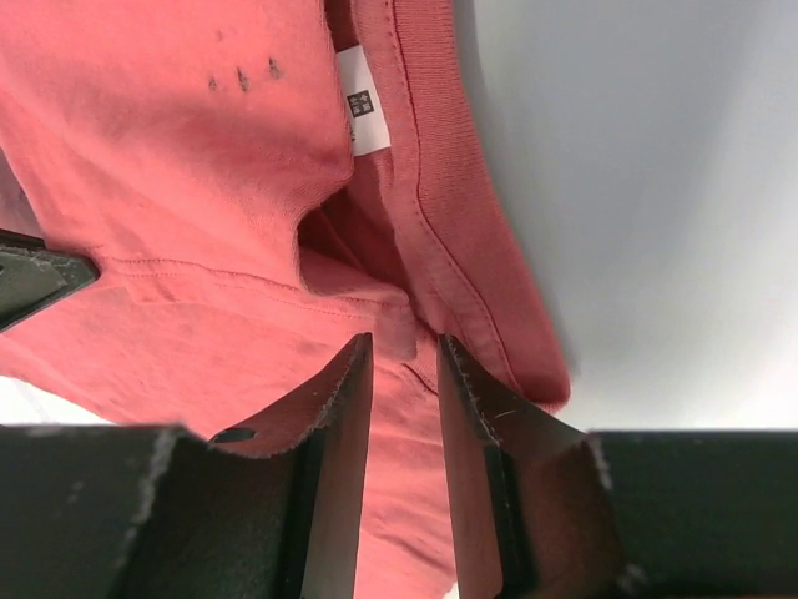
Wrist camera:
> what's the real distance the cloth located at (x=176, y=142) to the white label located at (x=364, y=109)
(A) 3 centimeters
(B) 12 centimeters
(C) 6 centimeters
(C)
